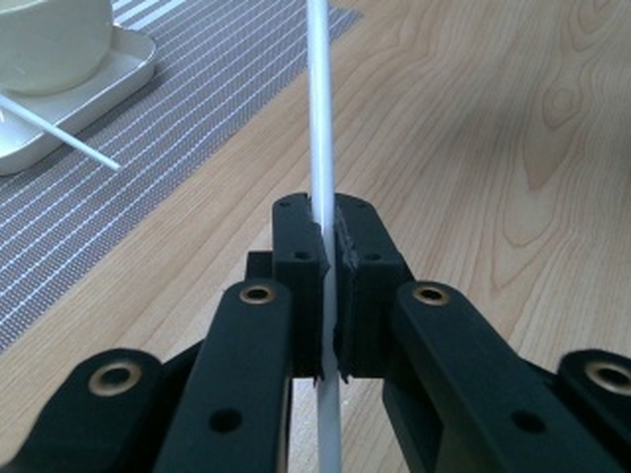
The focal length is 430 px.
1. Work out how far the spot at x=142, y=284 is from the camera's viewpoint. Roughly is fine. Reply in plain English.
The estimated depth of the spot at x=142, y=284 from the camera is 8 inches.
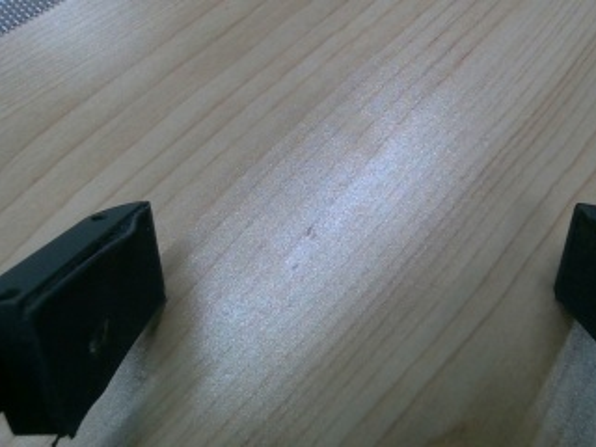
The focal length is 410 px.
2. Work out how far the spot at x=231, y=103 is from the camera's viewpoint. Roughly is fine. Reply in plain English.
The estimated depth of the spot at x=231, y=103 from the camera is 5 inches.
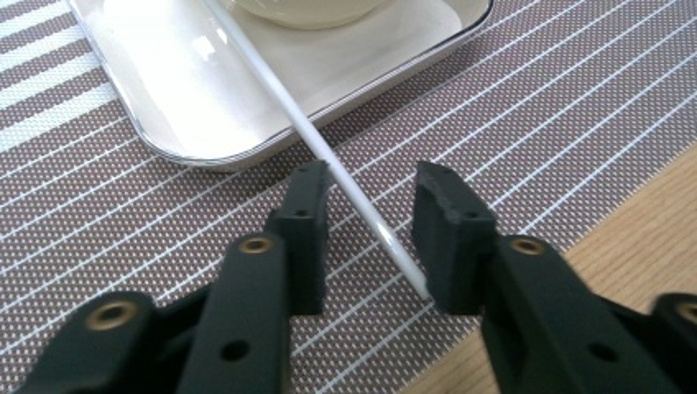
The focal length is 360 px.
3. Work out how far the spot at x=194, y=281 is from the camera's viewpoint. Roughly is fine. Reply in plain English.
The estimated depth of the spot at x=194, y=281 from the camera is 4 inches.
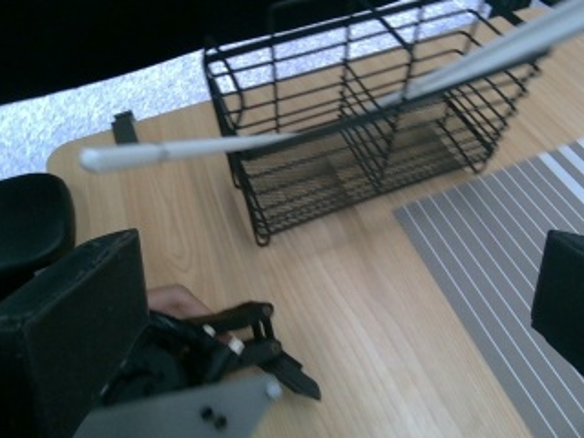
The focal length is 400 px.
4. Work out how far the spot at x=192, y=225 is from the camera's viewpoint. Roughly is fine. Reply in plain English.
The estimated depth of the spot at x=192, y=225 from the camera is 13 inches.
